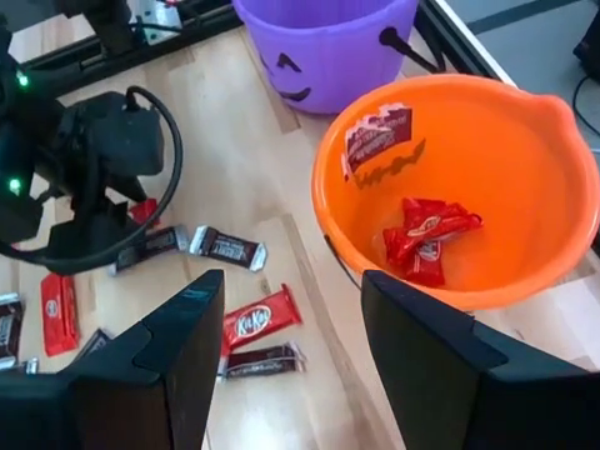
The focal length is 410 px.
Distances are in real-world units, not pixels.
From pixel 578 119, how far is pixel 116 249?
1.552 m

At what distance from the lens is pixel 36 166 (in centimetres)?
28.5

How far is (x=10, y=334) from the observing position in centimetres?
38.9

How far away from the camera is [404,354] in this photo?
86 mm

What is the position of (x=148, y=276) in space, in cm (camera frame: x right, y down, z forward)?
(-15.5, 5.3, 40.4)

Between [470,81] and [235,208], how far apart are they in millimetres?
245

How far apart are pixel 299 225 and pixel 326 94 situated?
0.135 meters

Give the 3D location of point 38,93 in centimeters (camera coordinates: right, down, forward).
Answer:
(-18.4, -9.3, 26.9)

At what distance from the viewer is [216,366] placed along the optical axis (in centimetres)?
9.4

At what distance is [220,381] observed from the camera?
352mm

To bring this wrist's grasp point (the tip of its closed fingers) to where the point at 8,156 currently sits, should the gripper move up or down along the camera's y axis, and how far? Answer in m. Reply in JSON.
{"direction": "up", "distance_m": 0.060}

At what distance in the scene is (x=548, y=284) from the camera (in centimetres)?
22.8

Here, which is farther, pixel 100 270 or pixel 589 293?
pixel 100 270

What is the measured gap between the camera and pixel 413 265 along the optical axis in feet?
1.167

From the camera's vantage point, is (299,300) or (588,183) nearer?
(588,183)

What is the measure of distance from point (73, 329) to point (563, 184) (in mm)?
427

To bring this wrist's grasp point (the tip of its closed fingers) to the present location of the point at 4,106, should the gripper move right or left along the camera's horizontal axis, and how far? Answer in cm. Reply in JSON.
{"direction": "left", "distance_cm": 18.0}

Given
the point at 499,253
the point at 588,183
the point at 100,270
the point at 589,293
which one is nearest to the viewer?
the point at 588,183

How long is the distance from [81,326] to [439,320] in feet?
1.320

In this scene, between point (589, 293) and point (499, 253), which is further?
point (589, 293)

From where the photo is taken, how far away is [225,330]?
0.362 metres

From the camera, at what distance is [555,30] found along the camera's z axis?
1.565 m

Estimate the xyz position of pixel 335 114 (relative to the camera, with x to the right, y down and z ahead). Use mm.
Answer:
(39, -125, 464)

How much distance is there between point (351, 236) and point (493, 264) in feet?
0.358

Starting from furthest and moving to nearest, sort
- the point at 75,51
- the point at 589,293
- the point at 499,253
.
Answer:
the point at 75,51 > the point at 589,293 > the point at 499,253

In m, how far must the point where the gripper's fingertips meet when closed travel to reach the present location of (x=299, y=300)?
0.271

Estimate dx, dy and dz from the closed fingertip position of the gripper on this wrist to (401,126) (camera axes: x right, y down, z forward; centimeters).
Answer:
(7.8, -9.5, 21.5)
